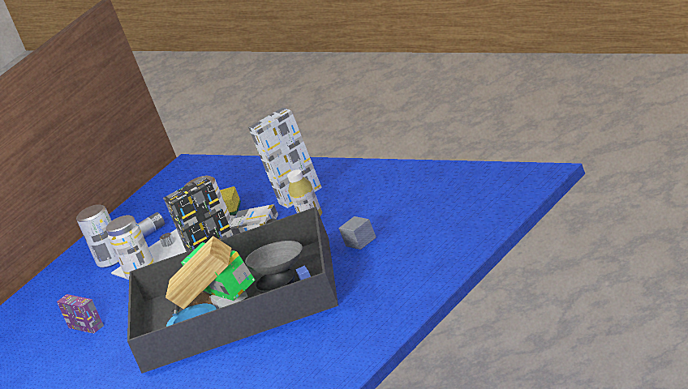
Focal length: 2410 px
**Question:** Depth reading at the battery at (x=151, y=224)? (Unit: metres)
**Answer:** 5.14 m.

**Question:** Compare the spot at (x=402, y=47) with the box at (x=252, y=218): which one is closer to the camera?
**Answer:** The box at (x=252, y=218).

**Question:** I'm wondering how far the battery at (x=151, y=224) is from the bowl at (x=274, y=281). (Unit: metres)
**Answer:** 0.51 m.

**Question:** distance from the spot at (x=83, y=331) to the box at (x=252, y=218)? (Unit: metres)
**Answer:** 0.42 m.

